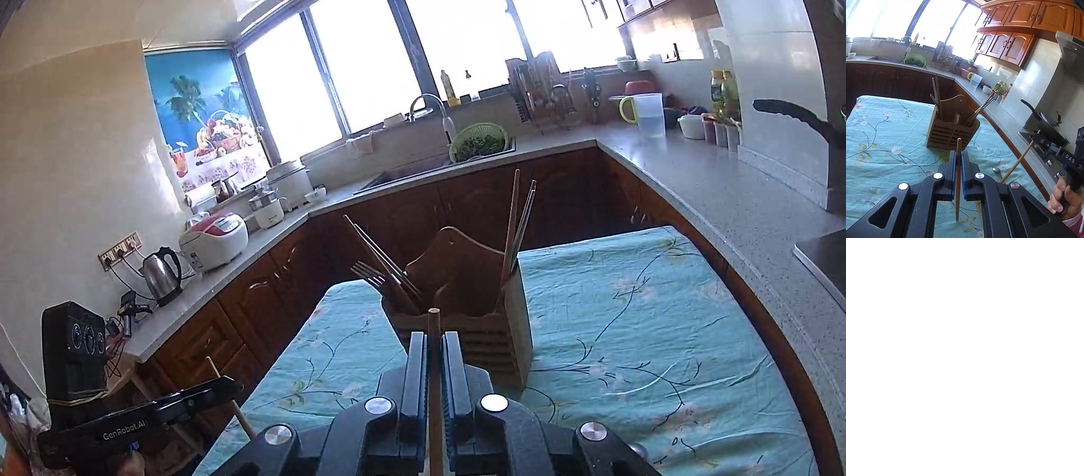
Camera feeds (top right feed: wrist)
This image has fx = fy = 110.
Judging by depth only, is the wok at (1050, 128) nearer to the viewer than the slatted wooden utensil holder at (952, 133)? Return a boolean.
False
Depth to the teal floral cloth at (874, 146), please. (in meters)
Around 0.264 m
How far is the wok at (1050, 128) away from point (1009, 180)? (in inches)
Around 18.5 in
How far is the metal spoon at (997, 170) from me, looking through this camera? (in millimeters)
Around 418 mm
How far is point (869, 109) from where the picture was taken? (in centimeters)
Around 37.2 cm
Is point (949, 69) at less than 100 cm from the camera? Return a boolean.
False
